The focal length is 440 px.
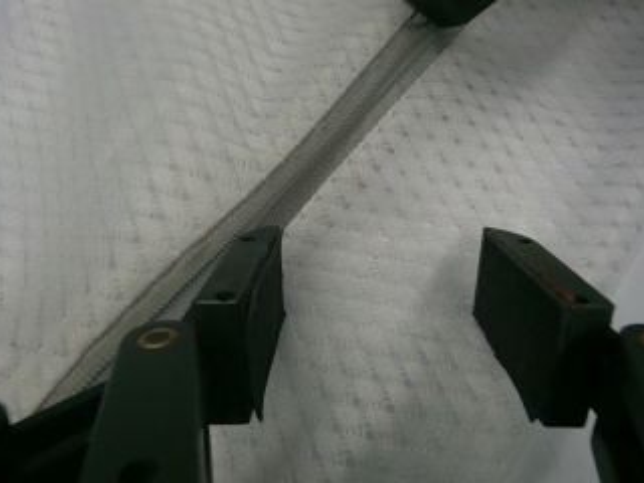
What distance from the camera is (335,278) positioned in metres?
0.110

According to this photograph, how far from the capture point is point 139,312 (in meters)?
0.099

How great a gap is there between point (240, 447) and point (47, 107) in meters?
0.117

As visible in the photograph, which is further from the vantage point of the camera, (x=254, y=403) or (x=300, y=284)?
(x=300, y=284)

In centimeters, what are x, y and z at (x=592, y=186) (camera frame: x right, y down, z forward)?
(8.0, -1.6, 12.5)

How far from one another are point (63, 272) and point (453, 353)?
3.98 inches

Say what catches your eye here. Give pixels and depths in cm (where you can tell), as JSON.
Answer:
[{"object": "white mesh bag", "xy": [395, 151]}, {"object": "grey zipper strip", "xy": [314, 168], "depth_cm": 12.9}]

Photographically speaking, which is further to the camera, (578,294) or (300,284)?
(300,284)

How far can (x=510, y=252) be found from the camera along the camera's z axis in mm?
81

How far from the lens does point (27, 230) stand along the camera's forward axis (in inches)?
4.71

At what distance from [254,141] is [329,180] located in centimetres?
2.4

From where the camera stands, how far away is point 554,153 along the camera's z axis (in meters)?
0.130

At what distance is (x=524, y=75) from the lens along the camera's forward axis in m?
0.140

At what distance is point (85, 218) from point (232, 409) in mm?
78

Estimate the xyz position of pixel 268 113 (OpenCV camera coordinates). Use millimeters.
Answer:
(-16, -38, 130)

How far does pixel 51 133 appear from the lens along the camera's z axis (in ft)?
0.437

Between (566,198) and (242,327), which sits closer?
(242,327)

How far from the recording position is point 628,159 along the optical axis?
126 millimetres
